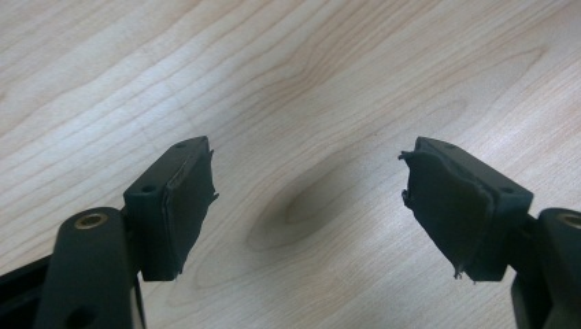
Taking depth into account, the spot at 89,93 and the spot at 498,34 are twenty-one centimetres apart.
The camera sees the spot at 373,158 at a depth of fourteen centimetres.
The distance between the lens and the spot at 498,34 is fifteen centimetres.
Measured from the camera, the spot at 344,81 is fifteen centimetres away.
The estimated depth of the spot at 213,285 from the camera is fourteen centimetres.
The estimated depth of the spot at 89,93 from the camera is fifteen centimetres.
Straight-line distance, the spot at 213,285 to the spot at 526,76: eighteen centimetres.
